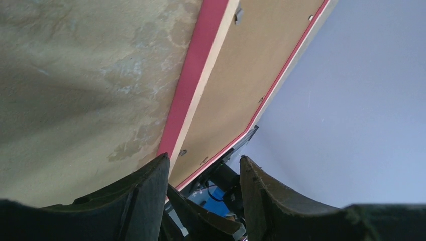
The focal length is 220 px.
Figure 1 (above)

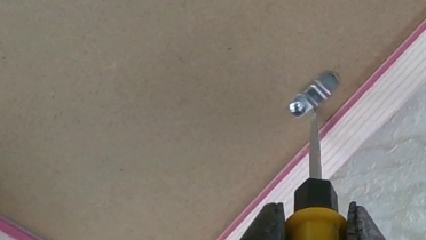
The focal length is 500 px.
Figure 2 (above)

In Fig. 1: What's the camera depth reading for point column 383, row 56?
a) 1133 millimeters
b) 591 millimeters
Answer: b
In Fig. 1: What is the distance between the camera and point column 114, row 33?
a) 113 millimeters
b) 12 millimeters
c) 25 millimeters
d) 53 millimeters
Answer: a
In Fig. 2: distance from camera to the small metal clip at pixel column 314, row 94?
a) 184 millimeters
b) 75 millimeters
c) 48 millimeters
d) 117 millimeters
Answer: a
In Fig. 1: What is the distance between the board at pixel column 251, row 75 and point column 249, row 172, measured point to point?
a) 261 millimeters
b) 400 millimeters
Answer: a
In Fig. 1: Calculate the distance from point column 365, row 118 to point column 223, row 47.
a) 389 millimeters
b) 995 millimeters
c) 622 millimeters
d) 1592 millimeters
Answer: c
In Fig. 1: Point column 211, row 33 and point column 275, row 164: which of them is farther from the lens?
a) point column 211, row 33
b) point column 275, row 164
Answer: b
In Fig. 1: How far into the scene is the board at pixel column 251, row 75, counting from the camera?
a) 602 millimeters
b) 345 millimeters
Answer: b
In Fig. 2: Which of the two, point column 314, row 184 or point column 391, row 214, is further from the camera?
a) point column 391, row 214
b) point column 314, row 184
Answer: a
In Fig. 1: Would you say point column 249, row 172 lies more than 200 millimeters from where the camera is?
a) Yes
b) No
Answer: b
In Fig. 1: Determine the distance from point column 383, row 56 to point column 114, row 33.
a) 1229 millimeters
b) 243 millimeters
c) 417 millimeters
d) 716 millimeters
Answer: d
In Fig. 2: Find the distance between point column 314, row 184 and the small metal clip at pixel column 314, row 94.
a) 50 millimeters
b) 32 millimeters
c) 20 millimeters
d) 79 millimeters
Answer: a
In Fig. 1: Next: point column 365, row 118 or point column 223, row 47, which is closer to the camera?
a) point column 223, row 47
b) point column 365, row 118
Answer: a
